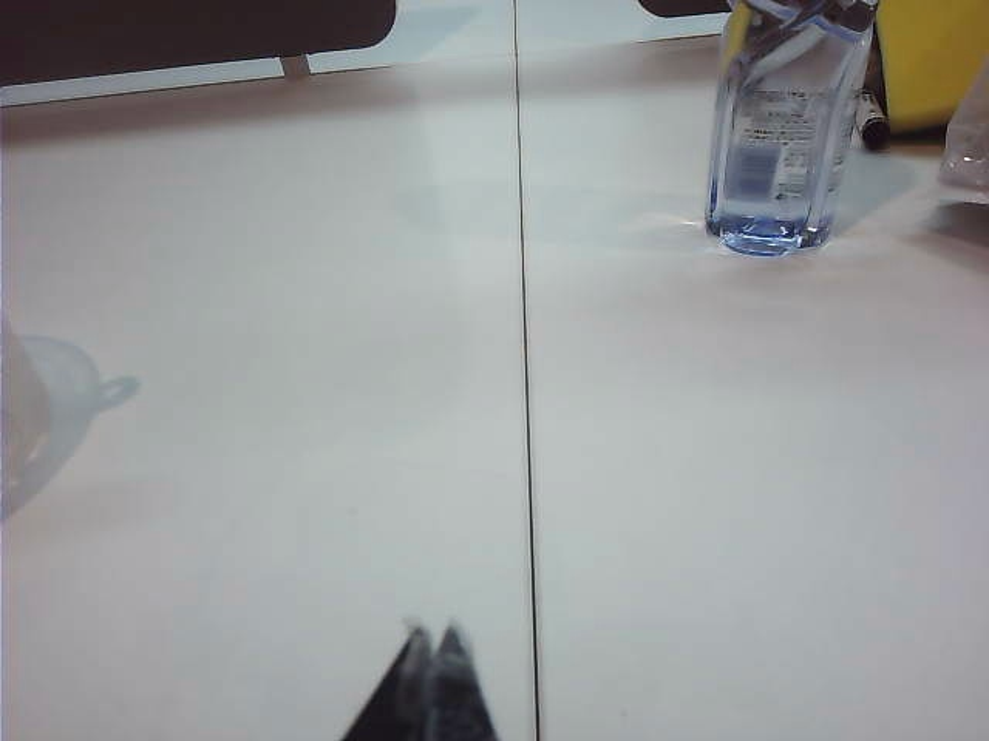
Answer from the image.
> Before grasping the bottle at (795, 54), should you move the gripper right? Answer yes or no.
Yes
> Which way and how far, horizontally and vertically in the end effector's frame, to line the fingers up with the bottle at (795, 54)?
Right: 12.7 cm, up: 3.9 cm
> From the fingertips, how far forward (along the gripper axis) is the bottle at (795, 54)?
26.6 cm
